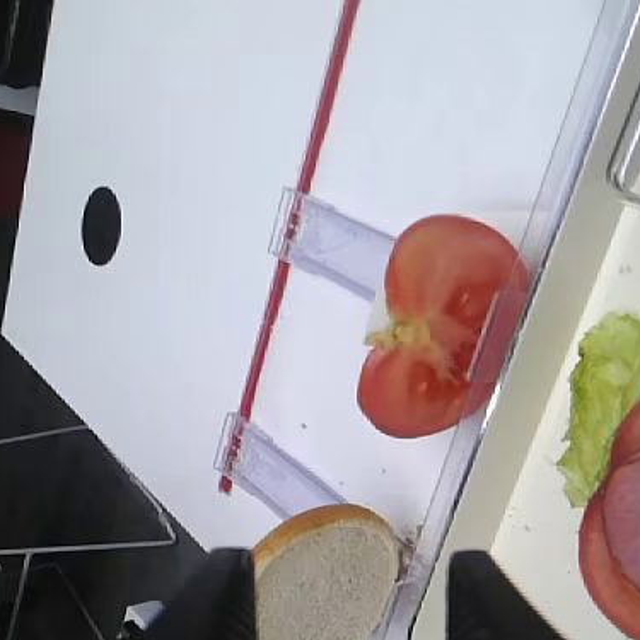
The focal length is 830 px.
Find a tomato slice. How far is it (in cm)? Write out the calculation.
Location: (448, 268)
Edge pixels: (401, 435), (478, 222)
Apparent span = sqrt((478 - 401)**2 + (435 - 222)**2) = 226 px
True span ~ 9.2 cm
Distance = focal length * true span / apparent span = 830 * 9.2 / 226 = 33.8 cm
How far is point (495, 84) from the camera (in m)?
0.364
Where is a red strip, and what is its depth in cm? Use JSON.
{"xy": [335, 69], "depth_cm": 43.7}
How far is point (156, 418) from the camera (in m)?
0.566
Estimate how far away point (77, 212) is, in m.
0.646
